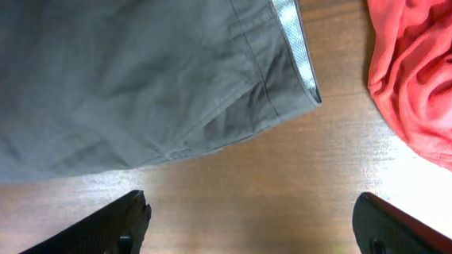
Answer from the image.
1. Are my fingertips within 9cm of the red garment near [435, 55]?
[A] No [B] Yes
A
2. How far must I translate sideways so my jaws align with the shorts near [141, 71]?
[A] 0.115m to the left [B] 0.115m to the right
A
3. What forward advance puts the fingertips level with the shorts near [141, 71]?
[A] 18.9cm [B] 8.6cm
A
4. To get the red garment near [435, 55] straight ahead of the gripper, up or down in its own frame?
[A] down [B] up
B
